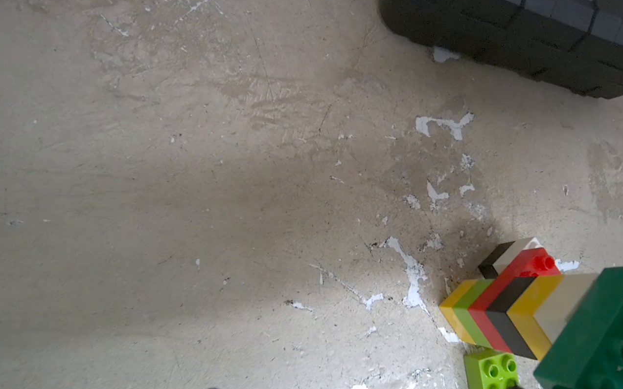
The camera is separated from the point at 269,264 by 8.9 inches.
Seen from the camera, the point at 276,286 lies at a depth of 8.8 inches.
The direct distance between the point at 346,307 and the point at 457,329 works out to 3.4 inches.
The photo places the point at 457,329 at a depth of 8.9 inches.
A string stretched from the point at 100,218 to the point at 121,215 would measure 0.4 inches.
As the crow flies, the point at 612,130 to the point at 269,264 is 14.7 inches.
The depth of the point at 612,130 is 12.2 inches.
